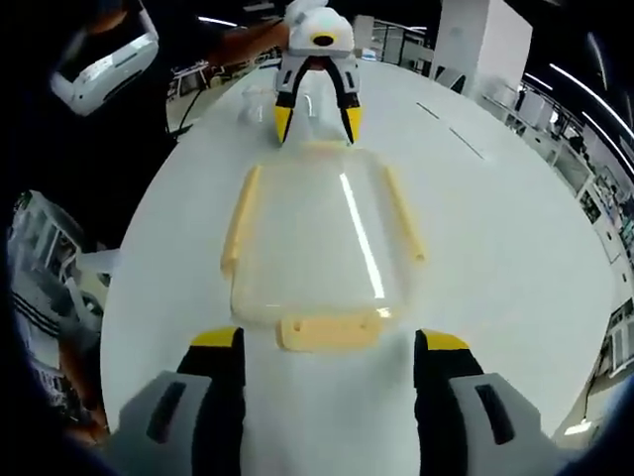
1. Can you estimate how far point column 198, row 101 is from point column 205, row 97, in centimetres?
approximately 21.9 centimetres
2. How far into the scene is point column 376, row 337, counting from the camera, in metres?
approximately 0.130 metres
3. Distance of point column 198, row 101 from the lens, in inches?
approximately 114.2 inches
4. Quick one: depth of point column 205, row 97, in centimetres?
approximately 301.8 centimetres
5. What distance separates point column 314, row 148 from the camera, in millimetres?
approximately 262 millimetres
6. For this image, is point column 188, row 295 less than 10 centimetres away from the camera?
no
